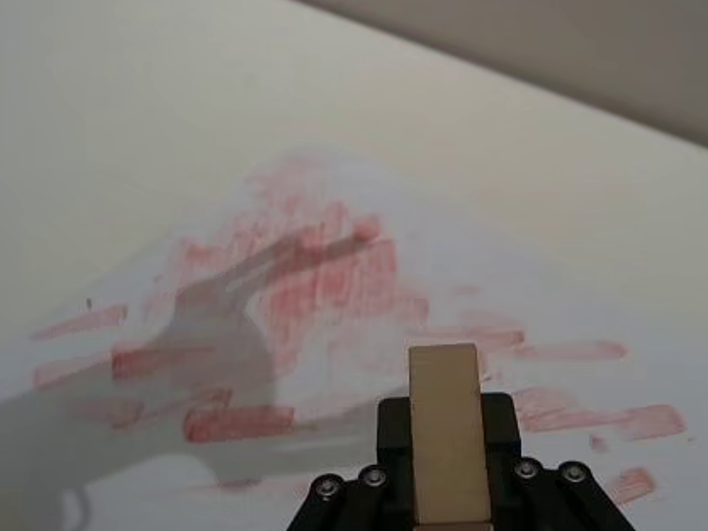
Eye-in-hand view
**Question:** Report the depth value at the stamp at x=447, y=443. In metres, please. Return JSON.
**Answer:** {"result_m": 0.151}

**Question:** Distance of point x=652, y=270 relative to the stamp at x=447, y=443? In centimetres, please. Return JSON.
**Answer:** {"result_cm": 17.6}

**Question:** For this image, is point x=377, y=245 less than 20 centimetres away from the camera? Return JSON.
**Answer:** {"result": false}

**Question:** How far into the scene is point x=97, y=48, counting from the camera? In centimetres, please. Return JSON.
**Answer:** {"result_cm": 45.6}

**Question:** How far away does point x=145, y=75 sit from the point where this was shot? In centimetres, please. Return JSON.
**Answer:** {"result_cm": 42.8}

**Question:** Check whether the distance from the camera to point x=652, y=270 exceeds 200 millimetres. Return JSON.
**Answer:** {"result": true}

